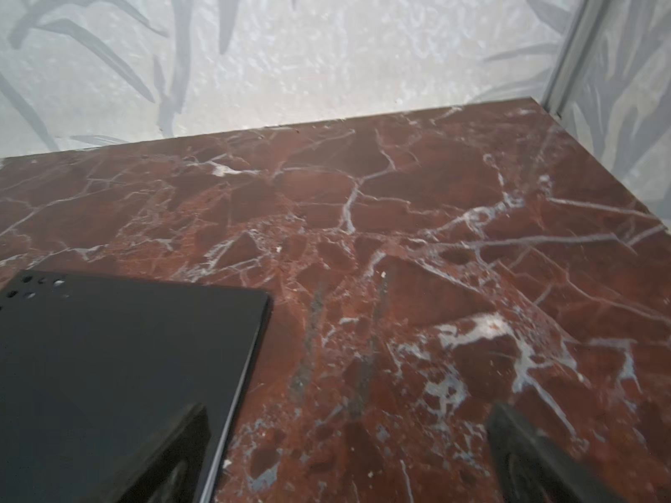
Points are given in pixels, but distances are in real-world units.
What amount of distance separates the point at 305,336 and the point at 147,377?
0.366ft

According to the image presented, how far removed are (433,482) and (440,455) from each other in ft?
0.04

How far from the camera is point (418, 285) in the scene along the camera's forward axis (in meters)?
0.23

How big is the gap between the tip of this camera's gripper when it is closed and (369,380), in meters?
0.10

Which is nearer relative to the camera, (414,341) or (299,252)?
(414,341)

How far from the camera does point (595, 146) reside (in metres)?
0.36

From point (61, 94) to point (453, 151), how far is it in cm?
57.4

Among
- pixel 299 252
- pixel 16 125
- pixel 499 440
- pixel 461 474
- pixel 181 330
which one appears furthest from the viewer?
pixel 16 125

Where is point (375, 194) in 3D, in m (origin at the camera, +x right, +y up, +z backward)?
(0.043, 0.057, -0.305)

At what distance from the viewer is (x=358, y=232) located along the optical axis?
273 millimetres

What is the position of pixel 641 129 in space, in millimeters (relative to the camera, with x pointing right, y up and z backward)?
(337, 126, -302)

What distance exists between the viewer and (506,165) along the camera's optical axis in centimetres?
31.0

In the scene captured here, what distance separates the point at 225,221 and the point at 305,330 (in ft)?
0.52

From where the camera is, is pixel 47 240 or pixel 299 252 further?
pixel 47 240

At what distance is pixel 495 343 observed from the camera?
19.1 cm

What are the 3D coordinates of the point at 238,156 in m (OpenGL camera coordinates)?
(-0.131, 0.121, -0.389)

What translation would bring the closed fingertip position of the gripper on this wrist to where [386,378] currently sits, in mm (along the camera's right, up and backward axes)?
(32, -27, -91)

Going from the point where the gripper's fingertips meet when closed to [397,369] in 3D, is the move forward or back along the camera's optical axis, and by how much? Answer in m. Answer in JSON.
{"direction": "forward", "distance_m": 0.094}

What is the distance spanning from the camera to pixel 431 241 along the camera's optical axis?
0.26m

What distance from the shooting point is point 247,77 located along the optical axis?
420mm

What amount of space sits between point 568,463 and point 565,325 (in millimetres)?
167

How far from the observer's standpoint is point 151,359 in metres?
0.21

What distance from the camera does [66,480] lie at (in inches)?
6.62

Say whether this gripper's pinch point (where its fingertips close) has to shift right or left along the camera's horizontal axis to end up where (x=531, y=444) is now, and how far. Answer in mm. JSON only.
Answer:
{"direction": "right", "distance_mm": 48}

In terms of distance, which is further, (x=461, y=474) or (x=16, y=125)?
(x=16, y=125)

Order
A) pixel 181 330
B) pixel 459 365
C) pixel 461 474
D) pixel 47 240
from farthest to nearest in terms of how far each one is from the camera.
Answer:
pixel 47 240 > pixel 181 330 > pixel 459 365 > pixel 461 474

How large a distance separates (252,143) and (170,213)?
14.8 centimetres
